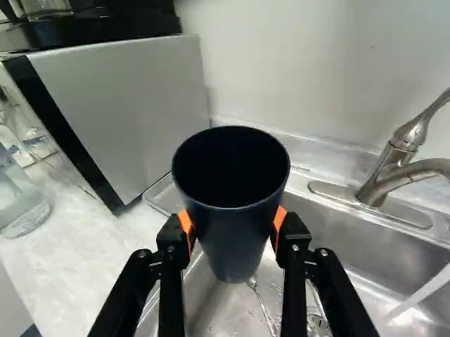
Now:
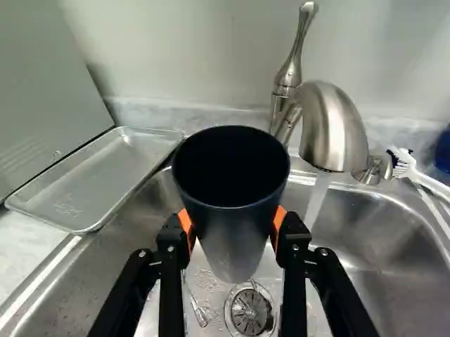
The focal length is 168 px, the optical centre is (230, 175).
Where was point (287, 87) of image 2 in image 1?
[408, 143]
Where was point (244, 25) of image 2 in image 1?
[364, 74]
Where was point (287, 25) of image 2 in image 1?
[411, 80]
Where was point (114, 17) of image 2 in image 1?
[238, 53]
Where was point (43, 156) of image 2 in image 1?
[168, 162]
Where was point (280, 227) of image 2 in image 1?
on the gripper
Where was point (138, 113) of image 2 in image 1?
hidden
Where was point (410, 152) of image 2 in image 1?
out of view
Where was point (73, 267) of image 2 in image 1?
[199, 261]
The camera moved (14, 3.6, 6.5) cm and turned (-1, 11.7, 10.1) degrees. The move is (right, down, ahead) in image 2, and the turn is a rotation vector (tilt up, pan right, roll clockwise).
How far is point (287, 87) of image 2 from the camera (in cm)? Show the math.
In image 1: (408, 143)
Lens distortion: too large to triangulate
Depth ≈ 27.9 cm
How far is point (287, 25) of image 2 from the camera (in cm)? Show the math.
In image 1: (411, 80)
Lens distortion: too large to triangulate
Depth ≈ 31.3 cm
